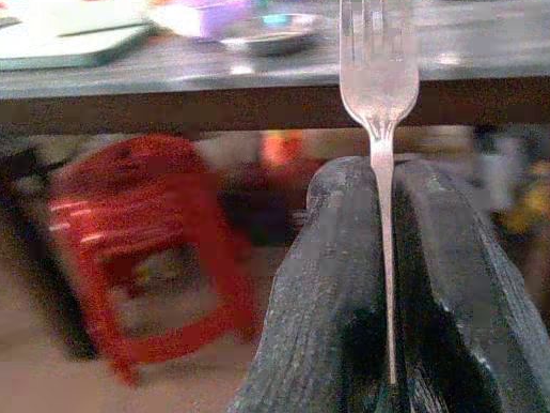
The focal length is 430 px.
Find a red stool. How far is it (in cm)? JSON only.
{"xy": [140, 199], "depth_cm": 85.1}
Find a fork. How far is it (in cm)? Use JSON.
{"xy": [380, 76], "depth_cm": 12.0}
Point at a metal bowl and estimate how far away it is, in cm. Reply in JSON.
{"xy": [301, 27], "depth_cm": 67.2}
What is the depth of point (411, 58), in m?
0.122
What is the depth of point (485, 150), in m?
1.124
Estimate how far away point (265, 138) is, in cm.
132.1
